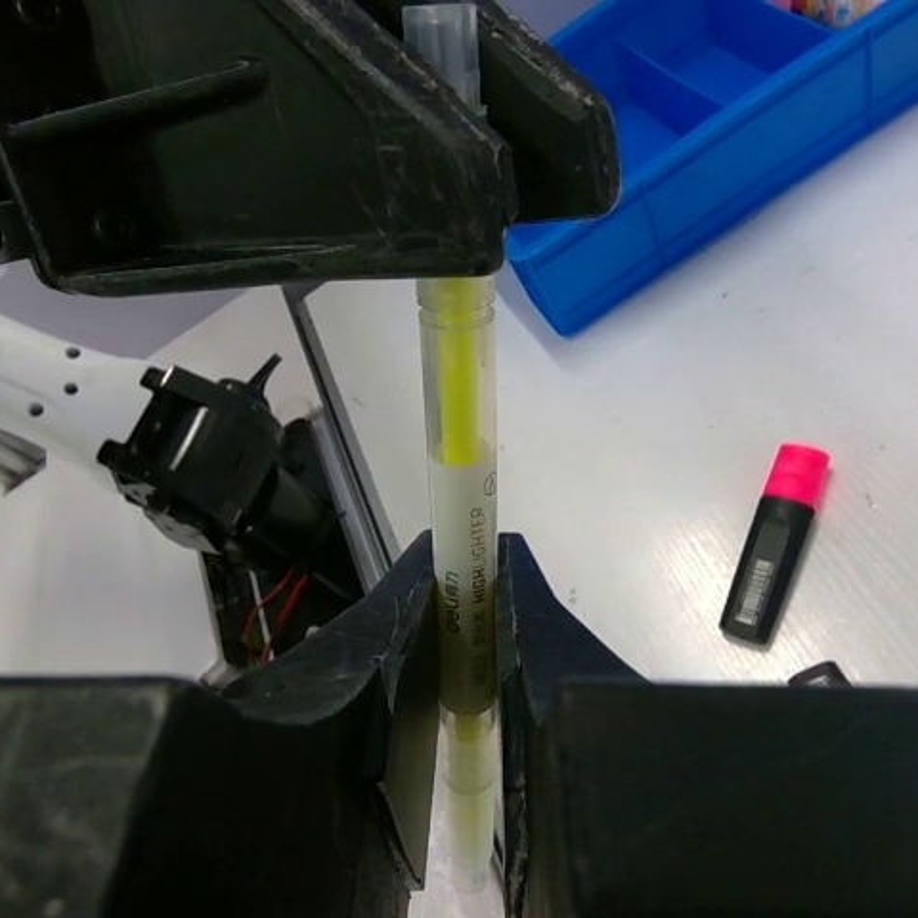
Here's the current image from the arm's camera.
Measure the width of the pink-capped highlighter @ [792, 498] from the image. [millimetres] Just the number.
26

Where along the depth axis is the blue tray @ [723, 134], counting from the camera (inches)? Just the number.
17.5

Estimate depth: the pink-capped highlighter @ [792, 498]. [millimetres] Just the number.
375

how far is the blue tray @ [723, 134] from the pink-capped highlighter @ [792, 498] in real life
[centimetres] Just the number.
22.5

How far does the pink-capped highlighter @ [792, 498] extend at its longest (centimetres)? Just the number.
10.4

